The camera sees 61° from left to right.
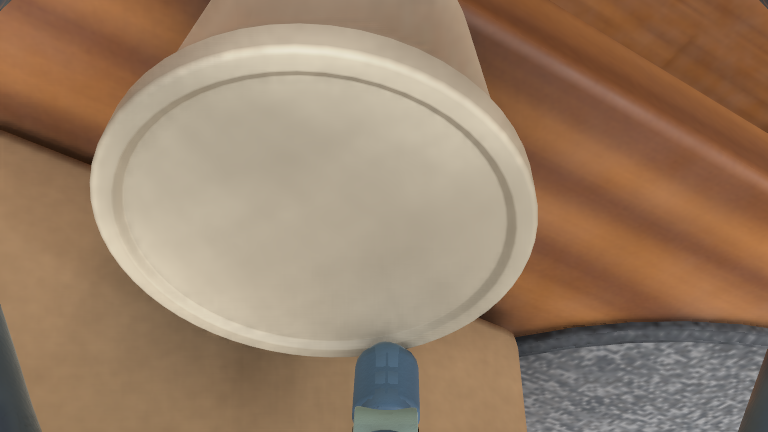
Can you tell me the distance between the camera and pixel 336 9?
0.140m

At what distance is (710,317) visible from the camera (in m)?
0.304

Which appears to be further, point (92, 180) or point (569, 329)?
point (569, 329)

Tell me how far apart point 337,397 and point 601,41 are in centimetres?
16.2

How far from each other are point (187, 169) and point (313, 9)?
0.144ft

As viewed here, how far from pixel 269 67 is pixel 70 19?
11.9 cm

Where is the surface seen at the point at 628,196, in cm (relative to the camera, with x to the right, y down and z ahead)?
(9.4, -0.8, 25.2)

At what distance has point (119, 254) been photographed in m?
0.161

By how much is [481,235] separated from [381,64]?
53mm

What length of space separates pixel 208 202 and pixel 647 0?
0.995 m

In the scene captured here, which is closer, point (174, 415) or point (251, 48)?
point (251, 48)

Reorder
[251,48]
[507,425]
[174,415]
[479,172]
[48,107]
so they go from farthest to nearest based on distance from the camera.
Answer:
[507,425] → [48,107] → [174,415] → [479,172] → [251,48]

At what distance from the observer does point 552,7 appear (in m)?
0.240

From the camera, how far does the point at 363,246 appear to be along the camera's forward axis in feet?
0.524

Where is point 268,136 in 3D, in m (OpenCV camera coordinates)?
(-0.024, -0.017, 0.136)

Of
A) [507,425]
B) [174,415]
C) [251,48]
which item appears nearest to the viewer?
[251,48]

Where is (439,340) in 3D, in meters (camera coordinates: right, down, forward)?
(0.023, 0.051, 0.265)

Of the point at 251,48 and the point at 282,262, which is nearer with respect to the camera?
the point at 251,48

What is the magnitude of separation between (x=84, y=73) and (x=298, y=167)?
11.9 centimetres

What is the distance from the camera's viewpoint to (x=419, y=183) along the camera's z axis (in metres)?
0.144

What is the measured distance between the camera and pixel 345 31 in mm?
124

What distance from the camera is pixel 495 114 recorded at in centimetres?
13.3

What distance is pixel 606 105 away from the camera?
0.223m
